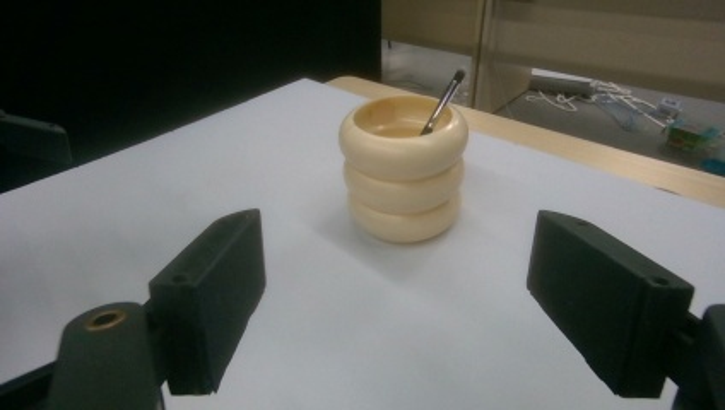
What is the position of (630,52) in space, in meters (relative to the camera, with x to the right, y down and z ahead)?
(0.991, -0.565, 1.363)

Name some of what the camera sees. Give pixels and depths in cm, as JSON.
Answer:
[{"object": "holder", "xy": [404, 171], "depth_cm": 27.0}]

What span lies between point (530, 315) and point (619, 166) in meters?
0.28

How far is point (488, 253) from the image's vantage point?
30.9 centimetres

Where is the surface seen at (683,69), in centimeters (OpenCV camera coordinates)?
(112.1, -47.4, 128.9)

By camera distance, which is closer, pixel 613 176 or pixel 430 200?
pixel 430 200

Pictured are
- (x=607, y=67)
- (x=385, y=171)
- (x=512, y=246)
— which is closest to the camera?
(x=385, y=171)

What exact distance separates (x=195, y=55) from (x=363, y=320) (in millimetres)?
993

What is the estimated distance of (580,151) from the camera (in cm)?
46.1

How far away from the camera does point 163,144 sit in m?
0.50

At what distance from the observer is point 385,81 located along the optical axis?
2377 mm

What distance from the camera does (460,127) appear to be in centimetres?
28.1

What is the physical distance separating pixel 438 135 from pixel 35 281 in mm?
359

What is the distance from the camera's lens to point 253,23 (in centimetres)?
107.8

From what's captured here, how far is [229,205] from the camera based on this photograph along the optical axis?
1.258 feet

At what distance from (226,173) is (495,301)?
0.32 meters

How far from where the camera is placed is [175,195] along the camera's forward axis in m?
0.40

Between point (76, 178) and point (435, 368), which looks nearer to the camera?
point (435, 368)
